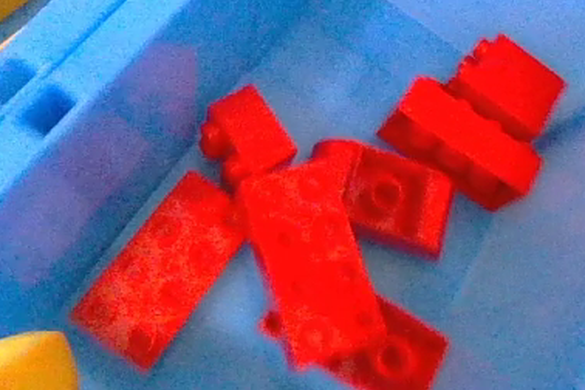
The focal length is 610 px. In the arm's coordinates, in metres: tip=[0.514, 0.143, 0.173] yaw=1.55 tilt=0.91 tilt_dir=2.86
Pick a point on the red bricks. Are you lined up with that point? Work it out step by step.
Red bricks: at (330, 256)
Spot straight below the gripper: (250, 385)
Offset right in the picture ≈ 0.018 m
Offset up in the picture ≈ 0.039 m
Picture right, in the arm's axes = (cos(yaw), sin(yaw)) = (cos(1.55), sin(1.55)) = (0.021, 1.000)
Picture up, in the arm's axes = (-sin(yaw), cos(yaw)) = (-1.000, 0.021)
Move = offset right * picture right + offset up * picture up = 0.018 * (0.021, 1.000) + 0.039 * (-1.000, 0.021) = (-0.039, 0.019) m
New position = tip + move = (0.514, 0.143) + (-0.039, 0.019) = (0.475, 0.162) m
Length of the move = sqrt((-0.039)^2 + 0.019^2) = 0.043 m
Lined up (within 0.02 m)? 0.043 >= 0.02, so no
